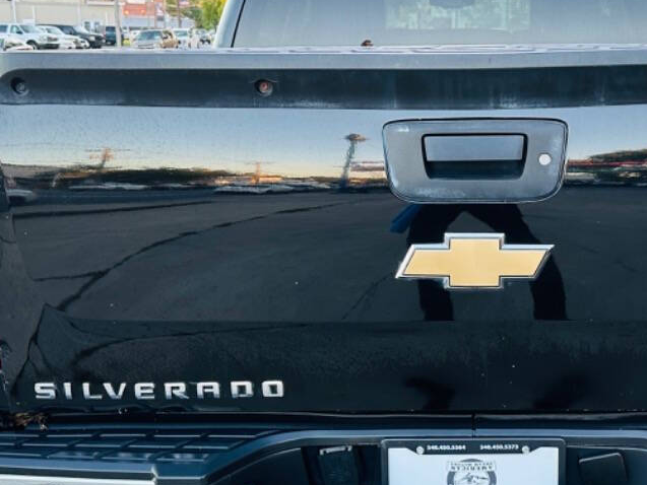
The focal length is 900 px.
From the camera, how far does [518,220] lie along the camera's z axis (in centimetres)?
172

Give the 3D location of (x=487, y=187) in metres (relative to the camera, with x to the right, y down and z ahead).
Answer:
(0.32, -0.11, 1.72)

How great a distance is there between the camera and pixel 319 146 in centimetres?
178

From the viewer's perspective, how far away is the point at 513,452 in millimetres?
1842

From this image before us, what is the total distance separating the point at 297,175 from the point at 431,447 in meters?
0.63

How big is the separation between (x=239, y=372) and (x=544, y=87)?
862 mm

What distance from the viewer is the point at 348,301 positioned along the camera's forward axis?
1.84 meters

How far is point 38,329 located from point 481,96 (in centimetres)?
103

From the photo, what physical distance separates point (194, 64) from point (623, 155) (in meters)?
0.85

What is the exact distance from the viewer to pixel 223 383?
1.94 m

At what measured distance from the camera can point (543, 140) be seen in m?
1.71

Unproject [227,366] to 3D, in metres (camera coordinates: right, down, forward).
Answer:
(-0.20, 0.26, 1.93)

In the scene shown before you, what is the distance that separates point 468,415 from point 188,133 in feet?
2.71

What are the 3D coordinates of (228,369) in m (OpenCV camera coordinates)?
(-0.20, 0.27, 1.93)

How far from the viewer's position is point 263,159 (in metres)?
1.80

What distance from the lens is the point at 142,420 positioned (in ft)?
6.58

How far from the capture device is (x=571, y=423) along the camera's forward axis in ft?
6.11

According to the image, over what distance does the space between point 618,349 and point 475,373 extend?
0.30 metres
